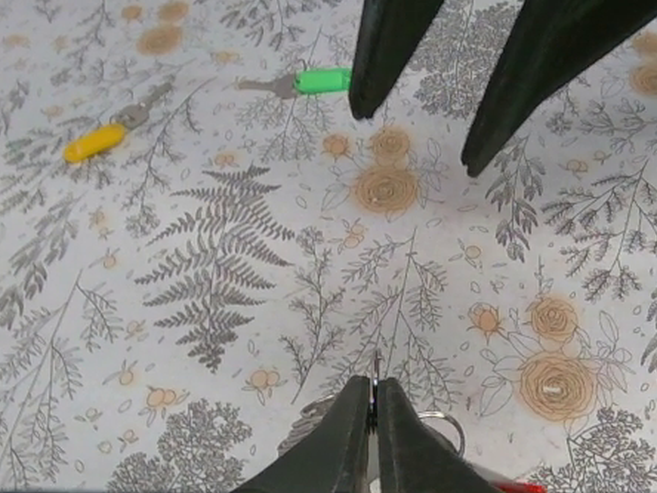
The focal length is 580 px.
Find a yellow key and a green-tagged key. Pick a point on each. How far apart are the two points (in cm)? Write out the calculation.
Yellow key: pixel (107, 136), depth ≈ 42.7 cm
Green-tagged key: pixel (314, 79), depth ≈ 44.1 cm
Offset across the image ≈ 16.1 cm
Depth offset = 44.1 − 42.7 = 1.4 cm
Total distance = √(offset across the image² + depth offset²) = √(16.1² + 1.4²) = 16.2 cm
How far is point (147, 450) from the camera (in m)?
0.31
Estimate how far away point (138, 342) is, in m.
0.34
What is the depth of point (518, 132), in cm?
40.2
